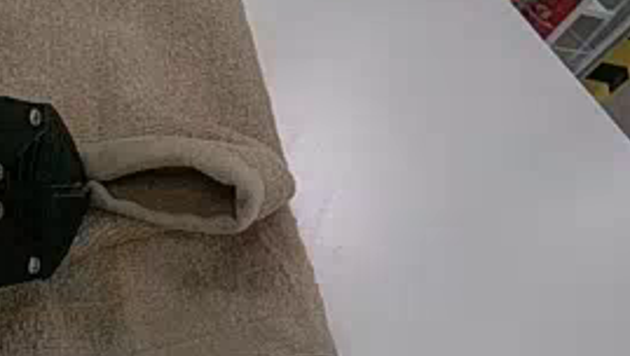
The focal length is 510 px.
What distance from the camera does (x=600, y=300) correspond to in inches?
12.50

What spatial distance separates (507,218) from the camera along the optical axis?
1.075 ft

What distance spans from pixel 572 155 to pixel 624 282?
0.364 feet

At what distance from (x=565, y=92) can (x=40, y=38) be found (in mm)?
436

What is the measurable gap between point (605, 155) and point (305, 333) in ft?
1.137

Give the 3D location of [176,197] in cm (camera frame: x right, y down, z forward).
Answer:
(-5.6, 0.8, 20.0)

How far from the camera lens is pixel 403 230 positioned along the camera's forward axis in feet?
0.918

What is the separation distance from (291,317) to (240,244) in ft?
0.116

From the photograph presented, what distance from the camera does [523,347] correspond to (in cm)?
26.6

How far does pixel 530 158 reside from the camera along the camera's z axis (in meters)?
0.386

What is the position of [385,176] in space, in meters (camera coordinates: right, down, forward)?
(0.039, -0.001, 0.300)

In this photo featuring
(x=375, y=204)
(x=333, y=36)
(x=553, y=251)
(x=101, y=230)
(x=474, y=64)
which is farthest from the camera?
(x=474, y=64)

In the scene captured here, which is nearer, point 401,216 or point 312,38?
point 401,216

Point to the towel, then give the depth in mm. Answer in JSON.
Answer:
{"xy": [104, 38], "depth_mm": 236}

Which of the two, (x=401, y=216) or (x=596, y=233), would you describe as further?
(x=596, y=233)

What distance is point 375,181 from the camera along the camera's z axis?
29.5 centimetres

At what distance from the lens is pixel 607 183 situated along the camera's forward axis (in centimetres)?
41.1

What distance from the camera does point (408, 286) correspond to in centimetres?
25.6
